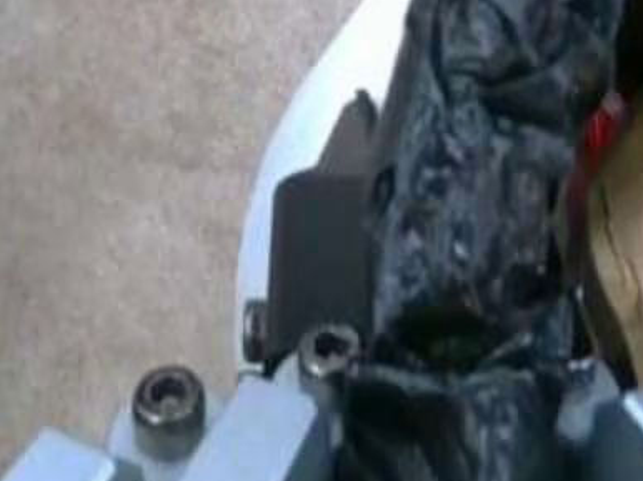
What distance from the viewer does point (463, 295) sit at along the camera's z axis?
0.090 metres

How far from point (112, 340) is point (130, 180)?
3.64 inches

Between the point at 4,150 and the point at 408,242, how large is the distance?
1.686ft

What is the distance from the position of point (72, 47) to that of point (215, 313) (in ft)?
0.620

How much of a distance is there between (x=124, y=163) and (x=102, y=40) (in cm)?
8.4

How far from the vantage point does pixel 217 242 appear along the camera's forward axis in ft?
1.899

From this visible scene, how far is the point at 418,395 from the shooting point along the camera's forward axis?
8.5cm

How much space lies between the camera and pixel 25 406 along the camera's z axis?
1.617ft

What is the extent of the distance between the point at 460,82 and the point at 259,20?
600mm

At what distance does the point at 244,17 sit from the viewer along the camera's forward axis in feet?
2.197

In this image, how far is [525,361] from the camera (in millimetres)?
90

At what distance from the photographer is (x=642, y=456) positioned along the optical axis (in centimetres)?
8.4

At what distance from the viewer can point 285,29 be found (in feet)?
2.234

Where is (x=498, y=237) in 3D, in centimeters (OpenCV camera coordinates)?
(2.0, 0.0, 9.1)

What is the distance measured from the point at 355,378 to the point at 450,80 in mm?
27

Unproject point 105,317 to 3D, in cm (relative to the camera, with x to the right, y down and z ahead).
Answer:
(-13.9, 3.6, 53.1)

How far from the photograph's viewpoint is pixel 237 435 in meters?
0.084

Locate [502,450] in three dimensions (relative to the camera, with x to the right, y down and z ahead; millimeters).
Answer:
(18, 15, 83)
